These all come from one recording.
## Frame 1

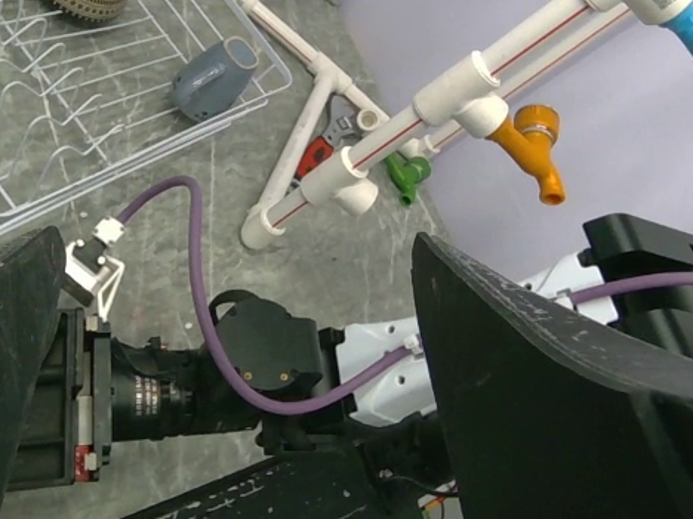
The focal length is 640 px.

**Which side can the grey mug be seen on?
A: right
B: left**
B

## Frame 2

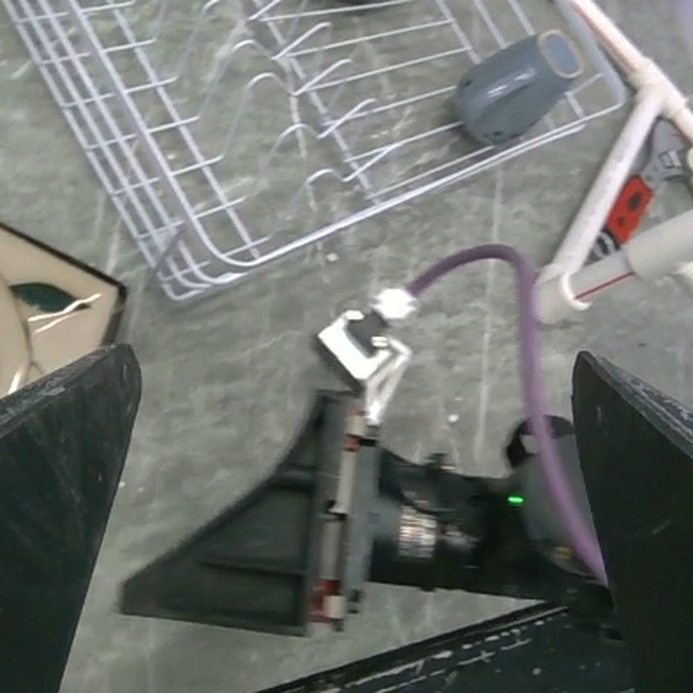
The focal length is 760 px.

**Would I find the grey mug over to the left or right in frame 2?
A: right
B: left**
A

